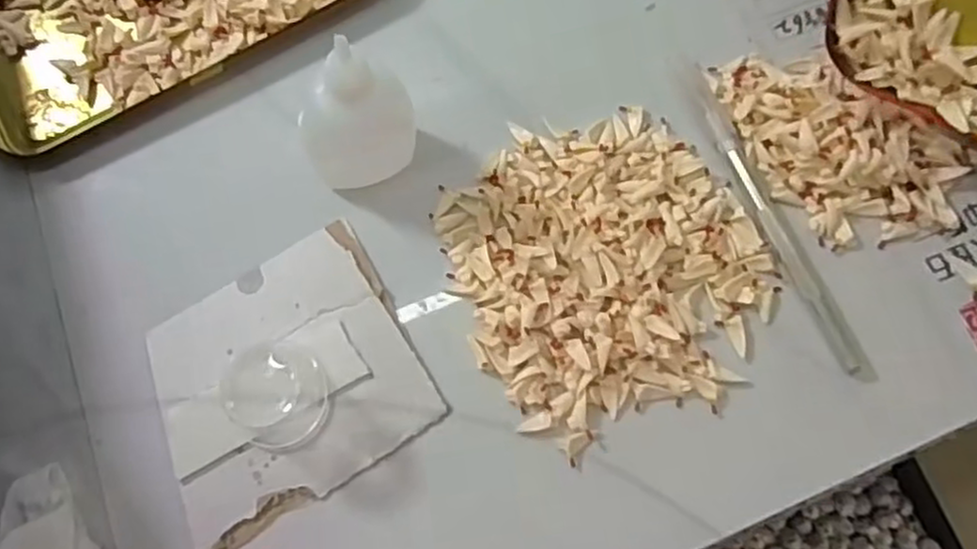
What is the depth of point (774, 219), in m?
0.30
